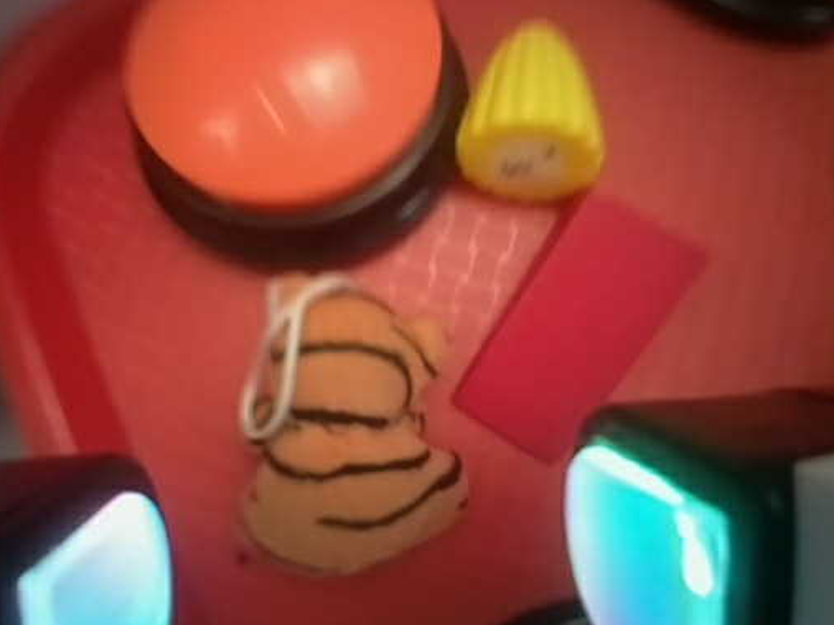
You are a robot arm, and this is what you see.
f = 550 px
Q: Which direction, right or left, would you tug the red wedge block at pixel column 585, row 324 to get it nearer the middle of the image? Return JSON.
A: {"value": "left"}
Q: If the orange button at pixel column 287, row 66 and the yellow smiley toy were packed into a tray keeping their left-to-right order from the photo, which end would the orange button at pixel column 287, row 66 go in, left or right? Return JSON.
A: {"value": "left"}
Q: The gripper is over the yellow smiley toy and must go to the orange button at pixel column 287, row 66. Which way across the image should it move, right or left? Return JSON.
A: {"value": "left"}
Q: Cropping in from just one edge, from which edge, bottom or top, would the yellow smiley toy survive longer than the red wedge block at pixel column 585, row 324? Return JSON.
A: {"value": "bottom"}
